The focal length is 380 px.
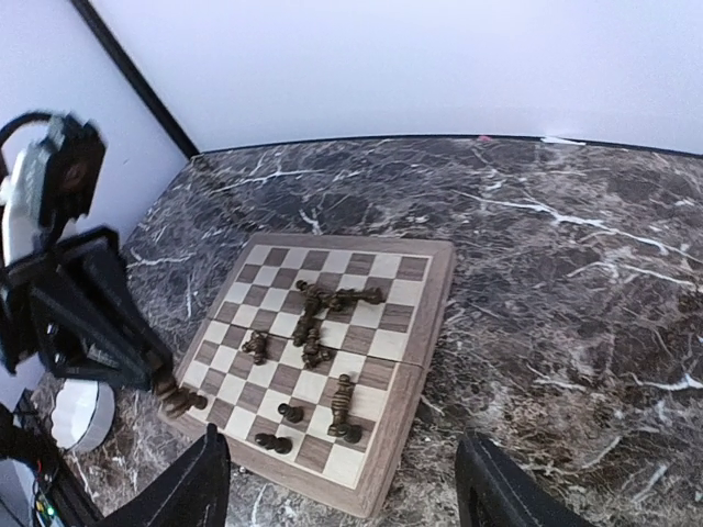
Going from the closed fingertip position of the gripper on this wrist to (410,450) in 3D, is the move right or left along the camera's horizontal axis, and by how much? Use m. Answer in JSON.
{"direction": "right", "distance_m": 0.061}

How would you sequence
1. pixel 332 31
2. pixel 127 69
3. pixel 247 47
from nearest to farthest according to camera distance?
1. pixel 332 31
2. pixel 247 47
3. pixel 127 69

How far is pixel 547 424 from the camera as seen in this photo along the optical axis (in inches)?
10.53

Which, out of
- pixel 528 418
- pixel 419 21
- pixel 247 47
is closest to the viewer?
pixel 528 418

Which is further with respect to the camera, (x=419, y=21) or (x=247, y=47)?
(x=247, y=47)

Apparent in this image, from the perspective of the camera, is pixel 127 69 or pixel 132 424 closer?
pixel 132 424

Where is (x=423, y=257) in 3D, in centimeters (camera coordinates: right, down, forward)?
(8.8, -0.7, 39.4)

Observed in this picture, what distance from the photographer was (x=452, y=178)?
0.48 meters

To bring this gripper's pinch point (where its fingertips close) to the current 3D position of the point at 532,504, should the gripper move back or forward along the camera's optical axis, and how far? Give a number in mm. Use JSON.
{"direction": "back", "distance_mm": 36}

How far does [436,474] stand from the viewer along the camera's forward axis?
0.920ft

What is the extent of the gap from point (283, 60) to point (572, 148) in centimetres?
48.1

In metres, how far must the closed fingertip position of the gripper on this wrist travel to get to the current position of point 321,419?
0.25

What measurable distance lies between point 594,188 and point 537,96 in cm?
15.7

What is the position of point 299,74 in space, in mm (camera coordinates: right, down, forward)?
(-72, -328, 592)

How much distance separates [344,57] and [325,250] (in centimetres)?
31.8

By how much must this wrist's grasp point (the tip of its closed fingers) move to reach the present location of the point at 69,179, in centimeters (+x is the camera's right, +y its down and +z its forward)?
(-12.2, -9.0, 4.3)

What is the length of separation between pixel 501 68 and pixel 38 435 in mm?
962

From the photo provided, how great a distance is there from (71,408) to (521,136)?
835 mm

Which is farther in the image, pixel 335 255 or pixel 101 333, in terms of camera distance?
pixel 335 255

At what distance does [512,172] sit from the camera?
1.472 feet

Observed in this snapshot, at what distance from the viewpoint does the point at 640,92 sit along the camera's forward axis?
0.35 metres

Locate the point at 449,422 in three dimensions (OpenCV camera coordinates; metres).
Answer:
(0.097, 0.140, 0.305)

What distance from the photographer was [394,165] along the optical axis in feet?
1.79

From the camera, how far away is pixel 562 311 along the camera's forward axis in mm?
320

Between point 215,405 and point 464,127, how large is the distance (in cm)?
52.4

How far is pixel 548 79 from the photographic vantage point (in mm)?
413

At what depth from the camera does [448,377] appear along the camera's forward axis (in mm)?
331
